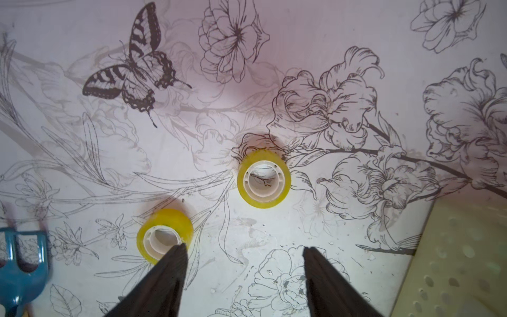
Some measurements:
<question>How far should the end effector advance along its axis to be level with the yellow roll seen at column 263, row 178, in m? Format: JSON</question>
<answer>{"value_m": 0.078}</answer>
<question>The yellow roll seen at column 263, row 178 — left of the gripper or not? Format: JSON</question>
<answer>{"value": false}</answer>
